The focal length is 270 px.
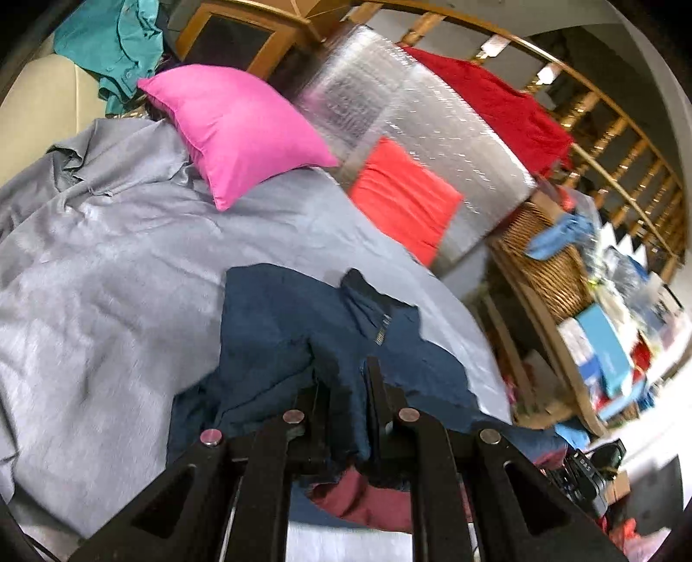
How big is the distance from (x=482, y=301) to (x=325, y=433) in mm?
1448

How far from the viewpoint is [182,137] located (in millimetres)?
346

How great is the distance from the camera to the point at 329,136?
87.9cm

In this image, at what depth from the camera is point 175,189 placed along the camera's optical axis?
0.400 m

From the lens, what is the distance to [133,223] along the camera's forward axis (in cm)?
29.6

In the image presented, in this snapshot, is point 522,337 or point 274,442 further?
point 522,337

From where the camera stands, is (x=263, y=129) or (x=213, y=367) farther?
(x=263, y=129)

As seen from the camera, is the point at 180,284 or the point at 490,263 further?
the point at 490,263

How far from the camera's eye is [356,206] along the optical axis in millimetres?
863

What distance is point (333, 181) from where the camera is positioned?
2.370ft

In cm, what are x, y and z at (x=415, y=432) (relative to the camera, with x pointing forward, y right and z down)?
(6.7, 2.0, 3.8)

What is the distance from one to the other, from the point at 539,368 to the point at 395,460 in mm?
1172

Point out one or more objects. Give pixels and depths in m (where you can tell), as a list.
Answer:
- grey sheet [108, 281]
- navy blue zip jacket [277, 329]
- wicker basket [545, 268]: 0.722 m
- coral cushion [402, 199]: 0.911 m
- pink pillow [234, 126]: 0.361 m

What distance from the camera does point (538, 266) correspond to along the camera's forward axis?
741mm

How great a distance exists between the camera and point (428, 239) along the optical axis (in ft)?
3.181

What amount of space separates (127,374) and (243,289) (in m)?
0.181

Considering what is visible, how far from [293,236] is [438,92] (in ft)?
2.641

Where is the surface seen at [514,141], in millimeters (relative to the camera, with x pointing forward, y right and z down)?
(784, 688, -631)
